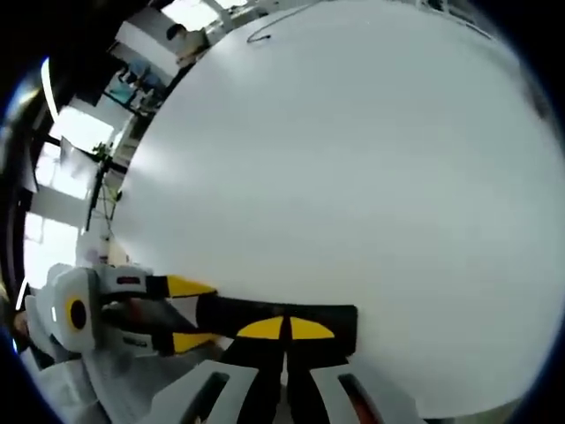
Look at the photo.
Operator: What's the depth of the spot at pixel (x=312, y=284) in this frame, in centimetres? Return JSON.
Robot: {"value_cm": 13.7}
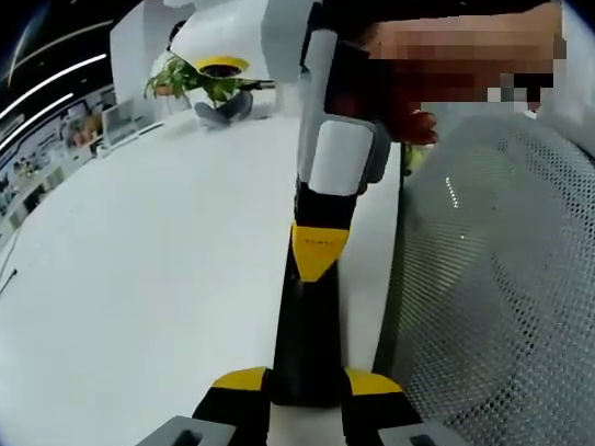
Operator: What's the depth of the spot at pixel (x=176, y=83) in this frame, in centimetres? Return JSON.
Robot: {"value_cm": 52.9}
